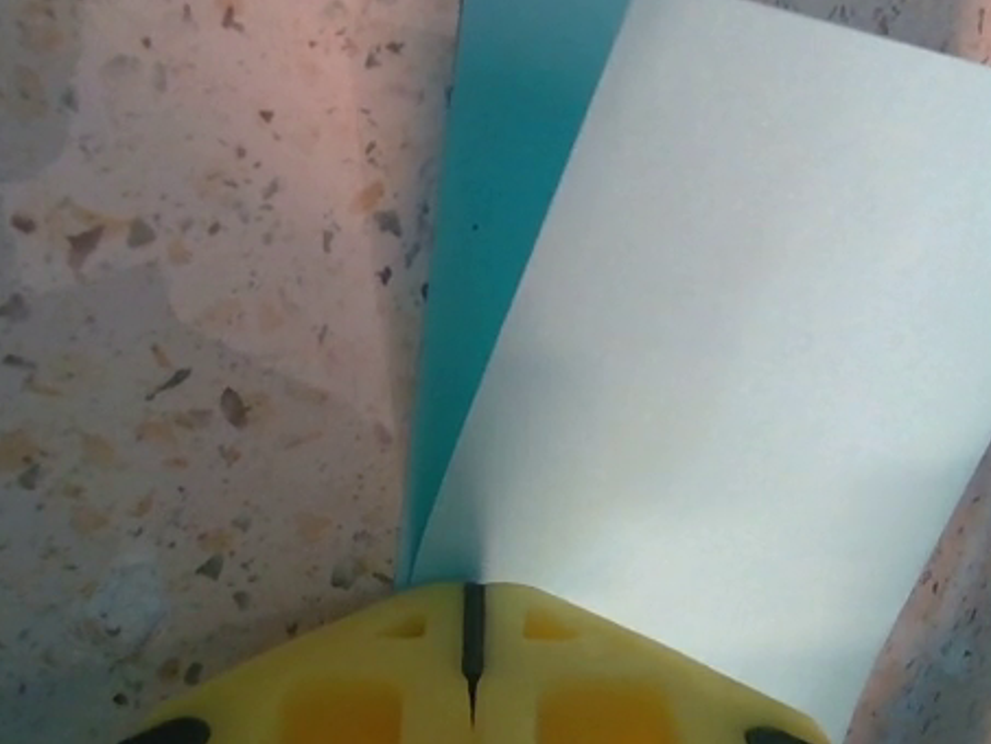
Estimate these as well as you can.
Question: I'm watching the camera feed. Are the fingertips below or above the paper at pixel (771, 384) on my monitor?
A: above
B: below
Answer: B: below

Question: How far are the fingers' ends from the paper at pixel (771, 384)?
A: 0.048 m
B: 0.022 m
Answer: A: 0.048 m

